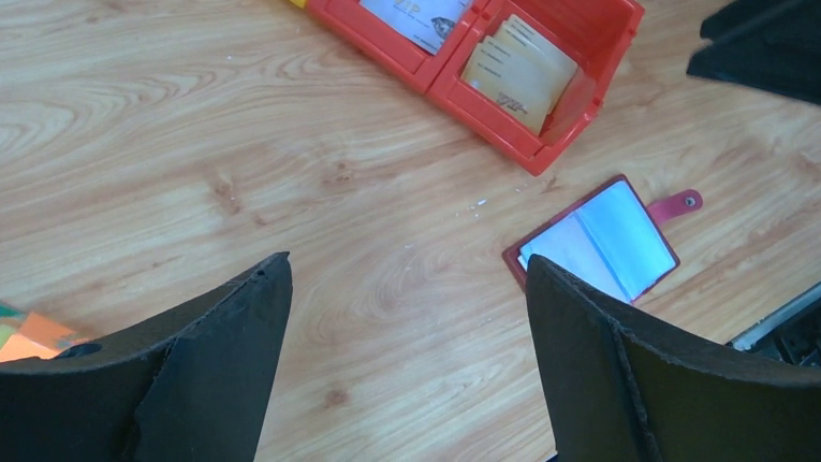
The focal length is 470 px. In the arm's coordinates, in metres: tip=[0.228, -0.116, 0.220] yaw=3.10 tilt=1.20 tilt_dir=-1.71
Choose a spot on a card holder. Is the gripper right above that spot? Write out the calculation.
Card holder: pixel (598, 239)
Where the gripper would land: (335, 313)
Error right in the image ≈ 0.232 m
Error up in the image ≈ 0.073 m
Image right, in the arm's axes = (cos(yaw), sin(yaw)) = (cos(3.10), sin(3.10)) = (-0.999, 0.042)
Image up, in the arm's axes = (-sin(yaw), cos(yaw)) = (-0.042, -0.999)
Move = error right × image right + error up × image up = 0.232 × (-0.999, 0.042) + 0.073 × (-0.042, -0.999) = (-0.235, -0.063) m
Target = tip + move = (0.228, -0.116) + (-0.235, -0.063) = (-0.007, -0.179) m
Length of the move = √((-0.235)² + (-0.063)²) = 0.243 m
Lined up (within 0.02 m)? 0.243 ≥ 0.02, so no
